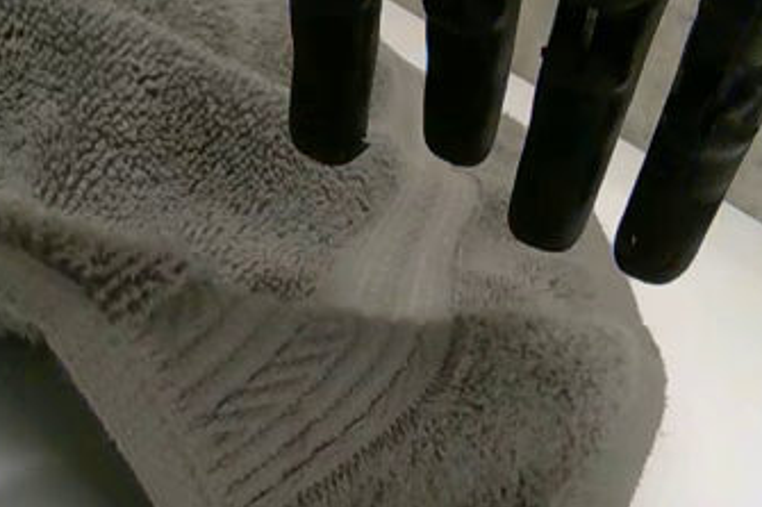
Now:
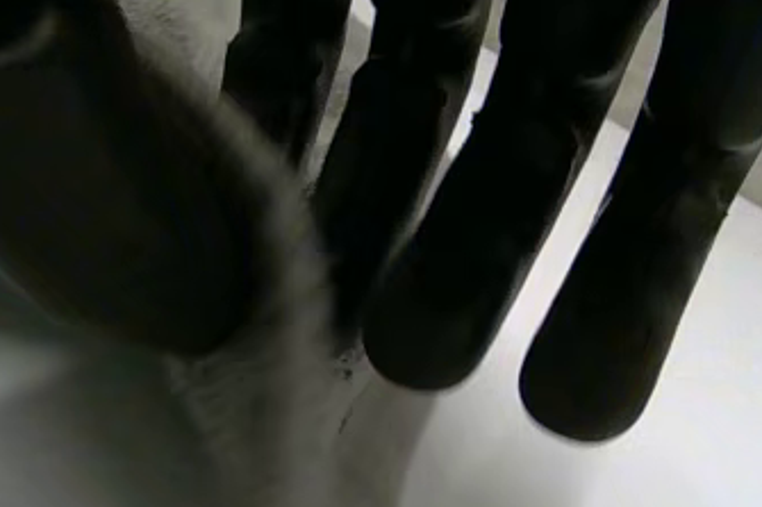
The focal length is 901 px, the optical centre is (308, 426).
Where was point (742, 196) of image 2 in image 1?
out of view
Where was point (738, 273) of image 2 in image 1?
out of view
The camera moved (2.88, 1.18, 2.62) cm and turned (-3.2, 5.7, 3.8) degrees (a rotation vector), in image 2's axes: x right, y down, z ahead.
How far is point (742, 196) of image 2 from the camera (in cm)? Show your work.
Match in image 1: out of view, so can't triangulate
Depth ≈ 57.3 cm
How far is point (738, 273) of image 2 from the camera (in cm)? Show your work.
Match in image 1: out of view, so can't triangulate
Depth ≈ 39.9 cm
